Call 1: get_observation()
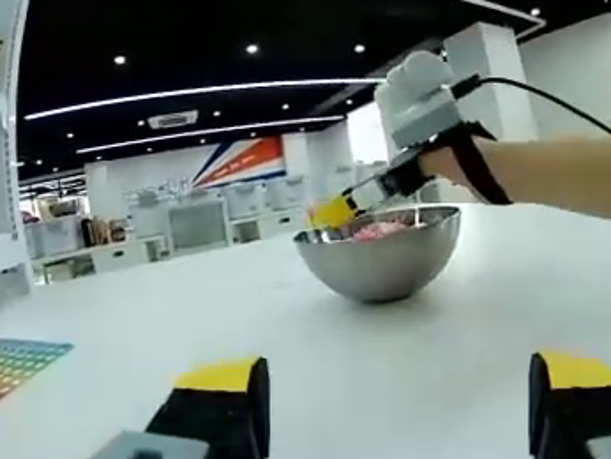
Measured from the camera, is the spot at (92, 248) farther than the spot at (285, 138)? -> No
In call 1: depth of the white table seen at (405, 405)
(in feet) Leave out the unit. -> 0.7
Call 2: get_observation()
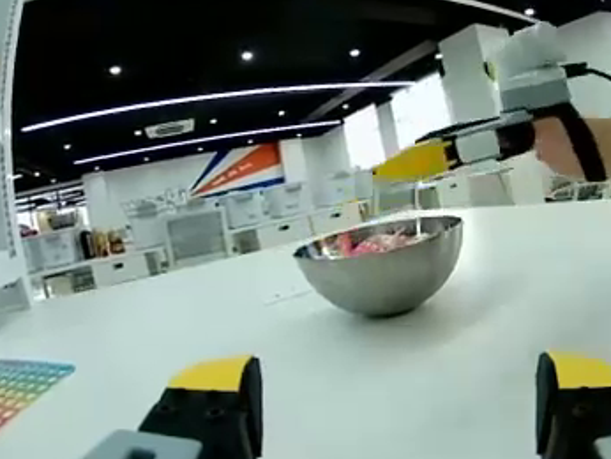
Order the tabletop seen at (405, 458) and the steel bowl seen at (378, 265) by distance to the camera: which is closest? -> tabletop
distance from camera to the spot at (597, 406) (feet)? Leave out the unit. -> 0.2
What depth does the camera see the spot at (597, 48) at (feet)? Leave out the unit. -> 10.7
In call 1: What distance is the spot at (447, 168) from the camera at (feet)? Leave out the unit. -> 1.0
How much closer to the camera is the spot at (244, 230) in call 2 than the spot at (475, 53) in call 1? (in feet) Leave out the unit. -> 4.4
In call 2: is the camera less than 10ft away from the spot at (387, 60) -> No
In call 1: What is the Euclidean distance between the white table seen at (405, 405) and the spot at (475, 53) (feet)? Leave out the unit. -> 15.5
